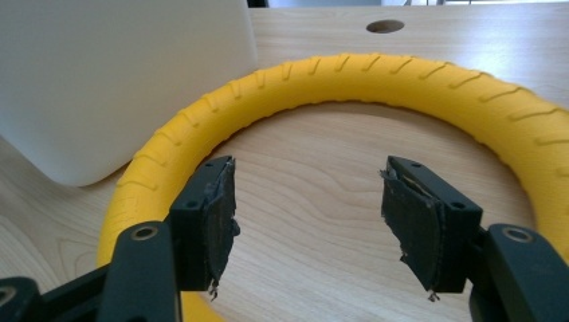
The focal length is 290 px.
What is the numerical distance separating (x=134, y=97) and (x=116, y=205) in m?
0.108

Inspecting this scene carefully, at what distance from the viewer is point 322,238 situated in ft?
0.584

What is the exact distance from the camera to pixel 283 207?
0.200 m

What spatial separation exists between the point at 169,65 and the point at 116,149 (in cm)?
8.5

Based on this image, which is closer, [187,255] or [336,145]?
[187,255]

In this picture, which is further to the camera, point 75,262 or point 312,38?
point 312,38

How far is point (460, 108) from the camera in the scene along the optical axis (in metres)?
0.206

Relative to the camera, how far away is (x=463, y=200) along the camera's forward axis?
7.1 cm

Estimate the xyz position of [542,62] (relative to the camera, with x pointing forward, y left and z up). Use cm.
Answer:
(27.1, -24.2, 9.2)

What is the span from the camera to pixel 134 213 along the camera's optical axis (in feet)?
0.544

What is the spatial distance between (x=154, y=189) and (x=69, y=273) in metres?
0.082

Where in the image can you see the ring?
[376, 75]

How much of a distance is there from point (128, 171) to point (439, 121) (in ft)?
0.776

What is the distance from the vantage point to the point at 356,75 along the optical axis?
0.246 m

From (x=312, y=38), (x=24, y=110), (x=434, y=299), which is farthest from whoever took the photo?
(x=312, y=38)

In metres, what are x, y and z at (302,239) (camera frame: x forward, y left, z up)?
(0.179, -0.011, -0.048)

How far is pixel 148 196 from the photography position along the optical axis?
0.178m

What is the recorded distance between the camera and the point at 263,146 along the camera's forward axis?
25.1 centimetres
